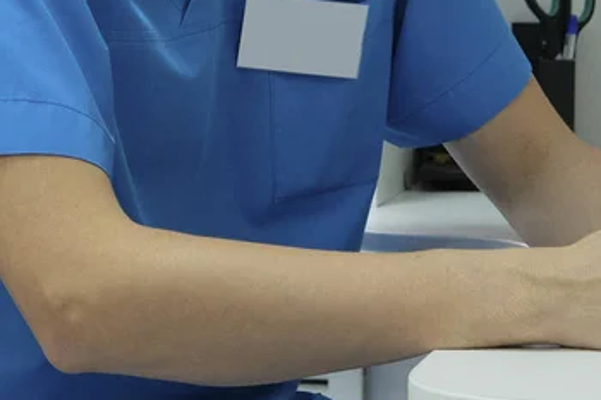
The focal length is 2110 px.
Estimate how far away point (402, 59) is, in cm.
158.4
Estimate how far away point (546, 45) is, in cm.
201.2
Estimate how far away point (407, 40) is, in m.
1.580
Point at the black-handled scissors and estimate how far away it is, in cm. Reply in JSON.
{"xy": [560, 2], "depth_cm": 200.4}
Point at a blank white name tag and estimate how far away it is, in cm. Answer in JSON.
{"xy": [303, 36], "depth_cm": 149.7}
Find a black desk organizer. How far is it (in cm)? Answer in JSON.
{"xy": [548, 81], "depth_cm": 199.8}
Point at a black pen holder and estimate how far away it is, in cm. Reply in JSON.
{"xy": [548, 71], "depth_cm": 199.9}
